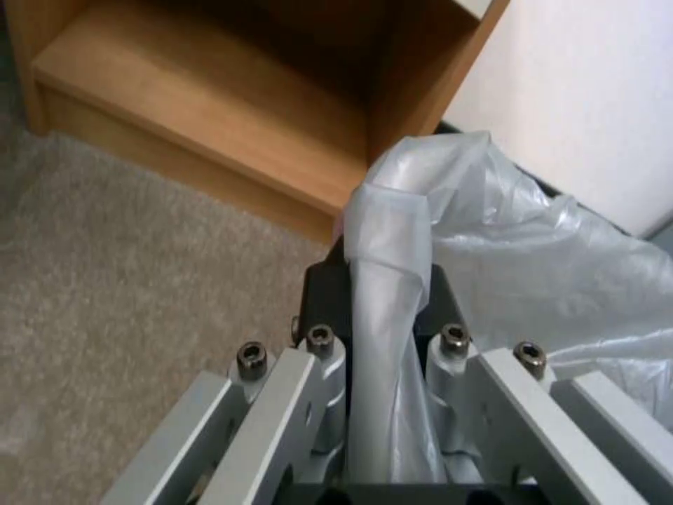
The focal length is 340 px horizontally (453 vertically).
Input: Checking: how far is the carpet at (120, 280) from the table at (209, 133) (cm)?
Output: 15.1 centimetres
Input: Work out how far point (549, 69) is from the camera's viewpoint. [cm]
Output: 61.0 centimetres
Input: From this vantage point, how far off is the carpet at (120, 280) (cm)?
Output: 33.7 centimetres
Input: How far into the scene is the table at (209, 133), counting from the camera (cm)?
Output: 39.0 centimetres
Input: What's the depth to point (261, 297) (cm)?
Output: 39.4 centimetres
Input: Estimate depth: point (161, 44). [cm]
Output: 42.0 centimetres
